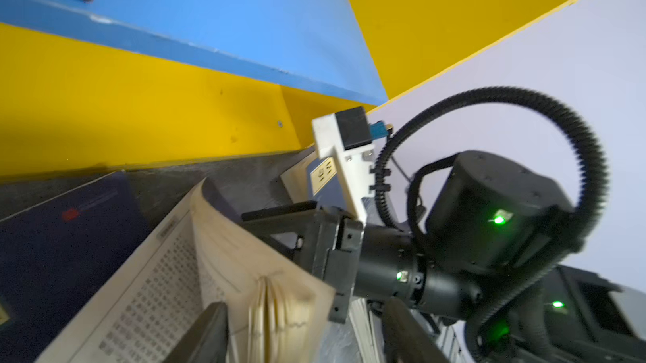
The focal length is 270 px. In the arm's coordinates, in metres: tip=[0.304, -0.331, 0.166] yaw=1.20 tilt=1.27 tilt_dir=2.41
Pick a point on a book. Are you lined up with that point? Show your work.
Book: at (108, 348)
Where the gripper would land if it went straight down: (145, 345)
Offset right in the picture ≈ -0.018 m
Offset up in the picture ≈ -0.001 m
Picture right, in the arm's axes = (cos(yaw), sin(yaw)) = (cos(1.20), sin(1.20)) = (0.362, 0.932)
Picture up, in the arm's axes = (-sin(yaw), cos(yaw)) = (-0.932, 0.362)
Move = offset right × picture right + offset up × picture up = -0.018 × (0.362, 0.932) + (-0.001) × (-0.932, 0.362) = (-0.006, -0.017) m
New position = tip + move = (0.304, -0.331) + (-0.006, -0.017) = (0.298, -0.348) m
Length of the move = √((-0.006)² + (-0.017)²) = 0.018 m
Lined up (within 0.02 m)? 0.018 < 0.02, so yes
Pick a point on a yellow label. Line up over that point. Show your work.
Yellow label: at (321, 175)
Where the gripper would land if it went straight down: (145, 345)
Offset right in the picture ≈ 0.169 m
Offset up in the picture ≈ 0.194 m
Picture right, in the arm's axes = (cos(yaw), sin(yaw)) = (cos(1.20), sin(1.20)) = (0.362, 0.932)
Picture up, in the arm's axes = (-sin(yaw), cos(yaw)) = (-0.932, 0.362)
Move = offset right × picture right + offset up × picture up = 0.169 × (0.362, 0.932) + 0.194 × (-0.932, 0.362) = (-0.120, 0.228) m
New position = tip + move = (0.304, -0.331) + (-0.120, 0.228) = (0.184, -0.103) m
Length of the move = √((-0.120)² + 0.228²) = 0.258 m
Already lined up (within 0.02 m)? 0.258 ≥ 0.02, so no
